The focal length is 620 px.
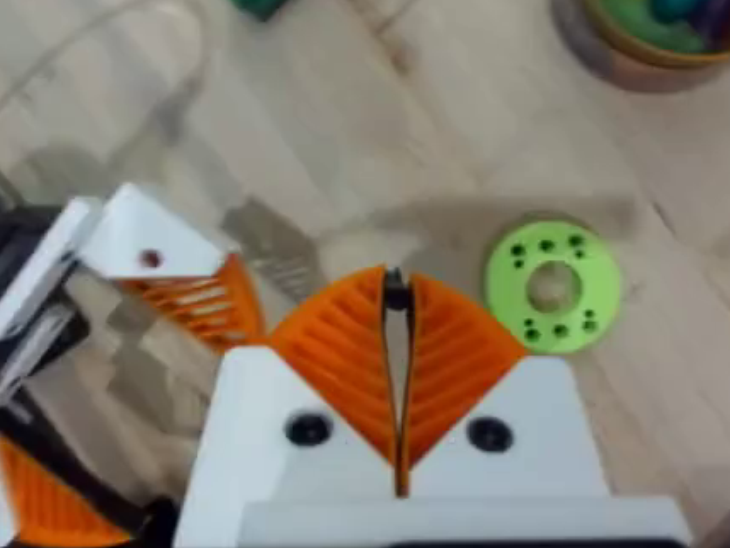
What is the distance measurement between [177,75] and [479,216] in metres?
0.231

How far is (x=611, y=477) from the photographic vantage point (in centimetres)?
44.2

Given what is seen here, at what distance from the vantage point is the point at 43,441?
30.9 centimetres

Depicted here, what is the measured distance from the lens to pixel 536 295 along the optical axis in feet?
1.410

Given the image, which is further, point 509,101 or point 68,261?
point 509,101

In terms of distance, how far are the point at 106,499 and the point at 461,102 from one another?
0.317m

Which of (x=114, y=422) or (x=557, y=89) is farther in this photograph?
(x=114, y=422)

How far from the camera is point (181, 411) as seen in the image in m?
0.464

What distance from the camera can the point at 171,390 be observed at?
46.3 centimetres

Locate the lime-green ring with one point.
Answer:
(553, 286)

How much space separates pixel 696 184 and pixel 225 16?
0.340 metres

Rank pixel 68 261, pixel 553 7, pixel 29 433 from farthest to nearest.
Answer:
1. pixel 553 7
2. pixel 29 433
3. pixel 68 261

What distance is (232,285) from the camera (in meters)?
0.277

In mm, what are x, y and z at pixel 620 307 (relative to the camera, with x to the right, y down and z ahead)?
(177, 23, 427)

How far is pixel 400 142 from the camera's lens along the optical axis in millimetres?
426

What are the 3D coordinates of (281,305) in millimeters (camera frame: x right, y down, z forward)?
(-59, 22, 447)

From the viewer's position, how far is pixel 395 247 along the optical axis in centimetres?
43.5

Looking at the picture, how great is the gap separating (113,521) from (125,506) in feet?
0.037
